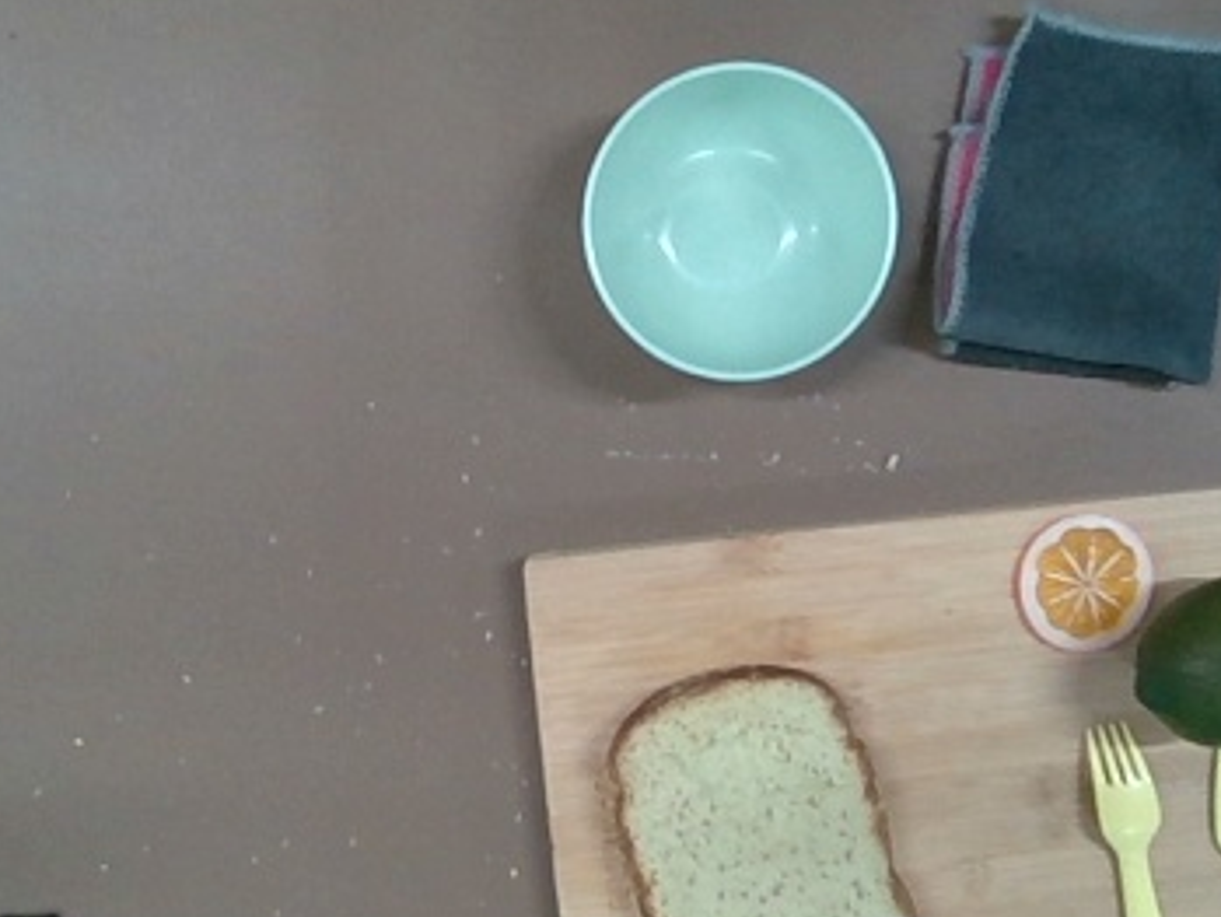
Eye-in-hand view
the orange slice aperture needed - 5.7cm
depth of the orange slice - 56.3cm
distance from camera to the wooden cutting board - 57.2cm
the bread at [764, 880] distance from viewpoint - 56.2cm
